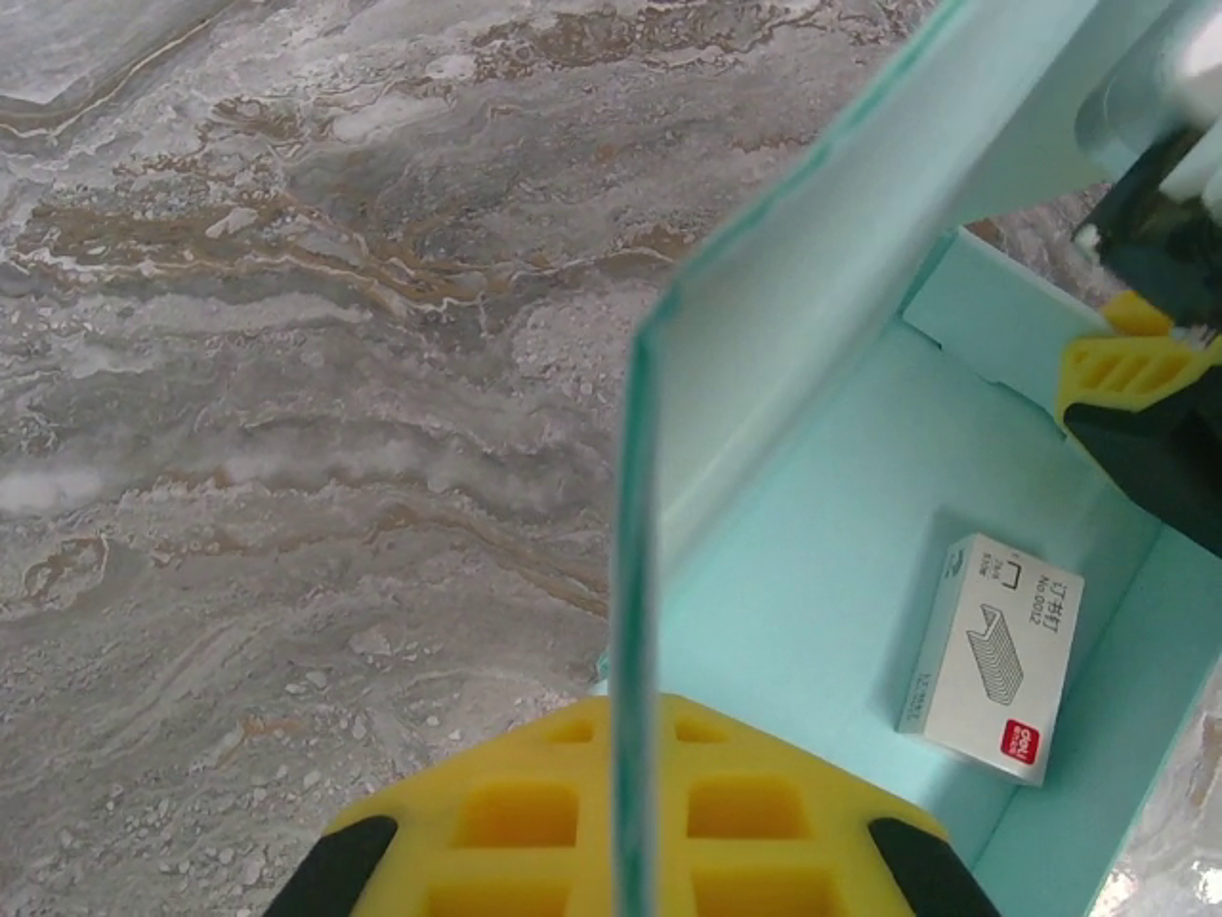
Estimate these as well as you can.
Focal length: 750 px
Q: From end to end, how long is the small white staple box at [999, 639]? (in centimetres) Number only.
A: 5.5
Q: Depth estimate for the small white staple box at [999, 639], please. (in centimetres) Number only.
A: 19.2
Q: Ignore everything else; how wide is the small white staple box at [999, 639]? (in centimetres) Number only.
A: 3.5
